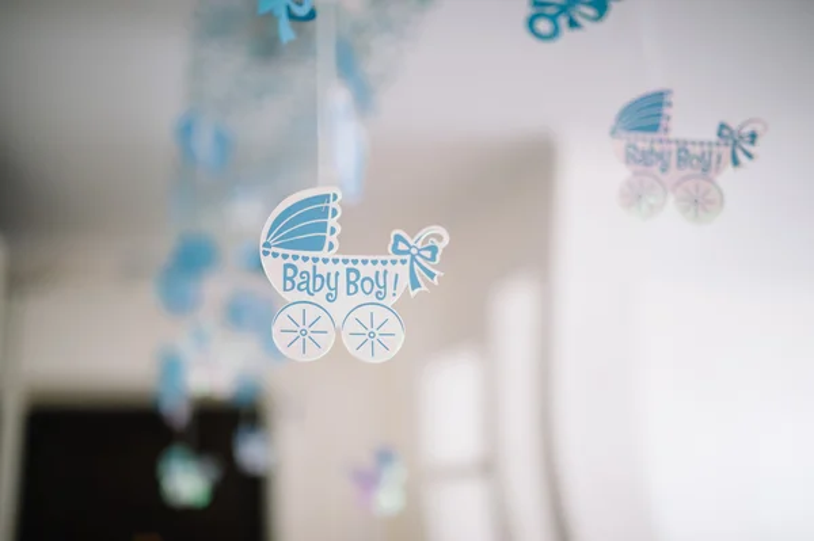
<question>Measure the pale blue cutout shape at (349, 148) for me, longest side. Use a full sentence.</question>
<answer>Based on the photo, the length of the pale blue cutout shape at (349, 148) is estimated at 0.106 m.</answer>
